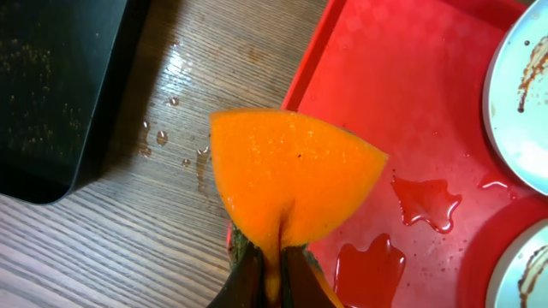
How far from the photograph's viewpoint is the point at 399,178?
23.7 cm

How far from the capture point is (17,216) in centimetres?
23.7

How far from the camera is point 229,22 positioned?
0.763 ft

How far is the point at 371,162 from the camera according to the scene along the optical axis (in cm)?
10.4

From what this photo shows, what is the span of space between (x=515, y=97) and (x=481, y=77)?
30 mm

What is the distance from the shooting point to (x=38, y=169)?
0.231 meters

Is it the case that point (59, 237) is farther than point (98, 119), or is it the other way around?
point (59, 237)

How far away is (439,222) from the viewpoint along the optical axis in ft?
0.786

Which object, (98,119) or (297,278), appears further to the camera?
(98,119)

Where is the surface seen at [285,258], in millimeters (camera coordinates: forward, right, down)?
(79, 3, 30)

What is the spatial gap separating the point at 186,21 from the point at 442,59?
21.9 cm

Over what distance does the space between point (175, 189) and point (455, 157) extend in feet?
0.796

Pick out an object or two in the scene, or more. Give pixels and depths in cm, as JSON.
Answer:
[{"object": "sponge", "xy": [291, 180], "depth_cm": 9.2}]

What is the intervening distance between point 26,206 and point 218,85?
19.6 cm

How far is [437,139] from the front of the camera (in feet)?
0.776

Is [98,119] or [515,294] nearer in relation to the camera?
[98,119]

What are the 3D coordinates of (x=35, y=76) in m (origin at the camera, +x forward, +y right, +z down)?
(0.229, -0.200, -0.065)

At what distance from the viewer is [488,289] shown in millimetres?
240
